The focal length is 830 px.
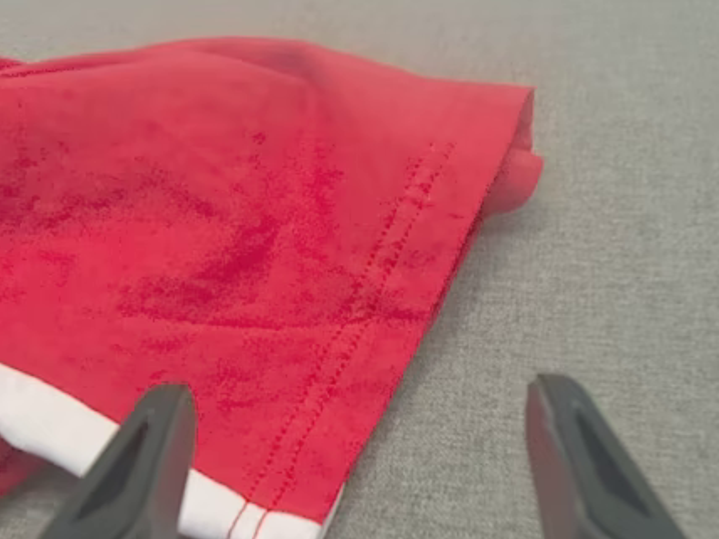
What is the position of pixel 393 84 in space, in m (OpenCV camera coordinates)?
(0.009, -0.048, 0.220)

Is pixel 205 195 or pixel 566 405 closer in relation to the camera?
pixel 566 405

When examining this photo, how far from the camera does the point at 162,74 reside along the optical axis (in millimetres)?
208

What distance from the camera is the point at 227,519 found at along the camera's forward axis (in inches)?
6.35

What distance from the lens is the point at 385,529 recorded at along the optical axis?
168 mm

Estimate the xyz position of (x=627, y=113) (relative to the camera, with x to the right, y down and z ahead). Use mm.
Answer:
(82, -48, 261)

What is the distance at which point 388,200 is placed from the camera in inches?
7.94

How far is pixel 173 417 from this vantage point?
100 mm

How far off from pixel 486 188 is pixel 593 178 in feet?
0.158

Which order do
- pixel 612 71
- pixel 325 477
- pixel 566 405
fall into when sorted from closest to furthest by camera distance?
pixel 566 405
pixel 325 477
pixel 612 71

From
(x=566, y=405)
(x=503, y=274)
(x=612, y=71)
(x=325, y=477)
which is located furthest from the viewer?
(x=612, y=71)

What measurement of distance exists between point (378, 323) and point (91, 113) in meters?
0.086

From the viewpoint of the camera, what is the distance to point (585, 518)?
8.4 centimetres

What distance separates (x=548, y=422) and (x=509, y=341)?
3.86 inches

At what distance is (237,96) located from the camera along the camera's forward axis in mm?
208

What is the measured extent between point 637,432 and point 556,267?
2.08 inches

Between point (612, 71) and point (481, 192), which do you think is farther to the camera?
point (612, 71)

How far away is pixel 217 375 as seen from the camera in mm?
182

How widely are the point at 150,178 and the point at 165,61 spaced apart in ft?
0.108

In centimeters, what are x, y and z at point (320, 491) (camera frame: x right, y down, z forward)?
(-0.8, 4.6, 16.7)

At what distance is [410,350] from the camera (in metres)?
0.188

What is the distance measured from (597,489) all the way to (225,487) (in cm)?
9.7
